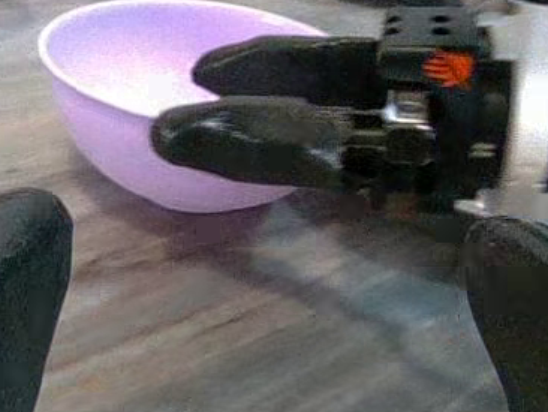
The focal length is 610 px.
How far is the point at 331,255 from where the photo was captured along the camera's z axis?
24.9 cm

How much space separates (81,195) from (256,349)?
0.345 feet

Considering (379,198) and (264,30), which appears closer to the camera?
(379,198)

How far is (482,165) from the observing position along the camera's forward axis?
0.557 ft

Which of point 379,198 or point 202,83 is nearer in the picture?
point 379,198

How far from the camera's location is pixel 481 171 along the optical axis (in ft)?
0.560

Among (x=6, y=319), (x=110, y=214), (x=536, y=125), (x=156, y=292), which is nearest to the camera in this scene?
(x=6, y=319)

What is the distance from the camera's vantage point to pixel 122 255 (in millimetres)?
226

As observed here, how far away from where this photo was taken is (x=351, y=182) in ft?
0.558

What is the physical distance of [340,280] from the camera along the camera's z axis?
9.33 inches

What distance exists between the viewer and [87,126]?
0.697ft

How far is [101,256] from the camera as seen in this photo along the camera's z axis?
8.77 inches

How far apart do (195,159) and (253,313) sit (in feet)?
0.206

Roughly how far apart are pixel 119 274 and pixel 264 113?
0.086 m

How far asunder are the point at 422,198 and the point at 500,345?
86 millimetres

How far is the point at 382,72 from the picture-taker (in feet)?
0.559

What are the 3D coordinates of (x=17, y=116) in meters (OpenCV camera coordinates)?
(-0.131, -0.046, 0.298)

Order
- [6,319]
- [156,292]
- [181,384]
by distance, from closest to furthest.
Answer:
1. [6,319]
2. [181,384]
3. [156,292]

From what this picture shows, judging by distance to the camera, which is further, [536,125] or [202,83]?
[202,83]

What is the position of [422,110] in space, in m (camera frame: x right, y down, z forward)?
(0.039, -0.025, 0.163)

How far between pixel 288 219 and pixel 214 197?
4.6 cm

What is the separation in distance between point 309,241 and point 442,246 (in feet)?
0.197

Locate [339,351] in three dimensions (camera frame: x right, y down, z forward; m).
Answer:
(0.021, 0.049, 0.207)
